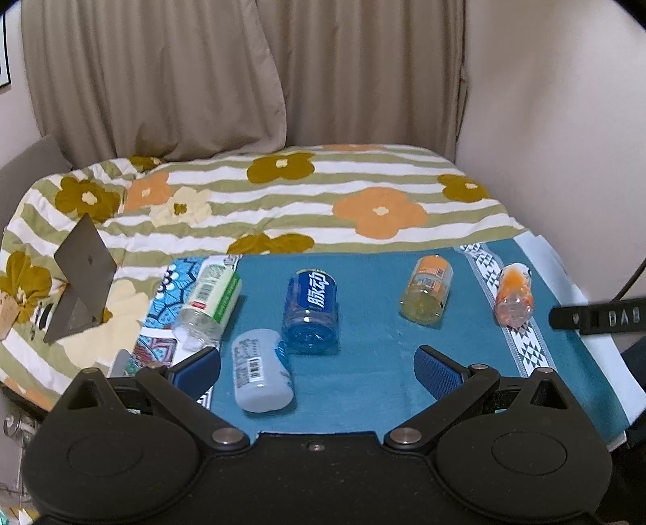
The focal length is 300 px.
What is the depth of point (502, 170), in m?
0.979
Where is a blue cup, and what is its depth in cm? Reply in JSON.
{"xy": [311, 313], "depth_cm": 32.4}
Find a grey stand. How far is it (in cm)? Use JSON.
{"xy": [79, 275], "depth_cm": 55.4}
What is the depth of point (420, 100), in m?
1.208
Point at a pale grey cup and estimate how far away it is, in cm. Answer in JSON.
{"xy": [261, 370], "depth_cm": 27.7}
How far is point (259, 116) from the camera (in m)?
1.162
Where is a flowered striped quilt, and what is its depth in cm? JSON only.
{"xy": [283, 194], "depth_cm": 96.1}
